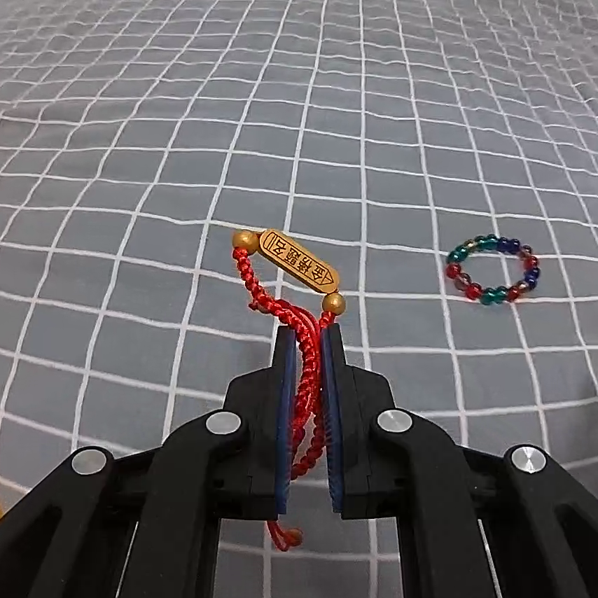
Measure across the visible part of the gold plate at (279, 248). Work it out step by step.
Real span ≈ 3.0 cm
Opposite edges: (260, 235), (337, 289)
Span in the image = √((337 − 260)² + (289 − 235)²) = 94 px
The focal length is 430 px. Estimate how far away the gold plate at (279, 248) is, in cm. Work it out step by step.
Distance from the camera = focal length × real span / span in the image = 430 × 3.0 / 94 = 13.7 cm
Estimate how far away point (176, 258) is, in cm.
24.8
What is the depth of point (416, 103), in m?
0.38
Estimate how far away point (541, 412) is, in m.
0.20
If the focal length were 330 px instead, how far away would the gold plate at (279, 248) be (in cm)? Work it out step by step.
Distance from the camera = focal length × real span / span in the image = 330 × 3.0 / 94 = 10.5 cm
